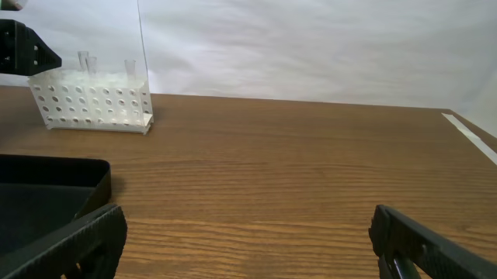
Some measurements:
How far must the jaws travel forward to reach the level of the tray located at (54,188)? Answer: 156 mm
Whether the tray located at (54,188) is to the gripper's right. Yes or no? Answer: no
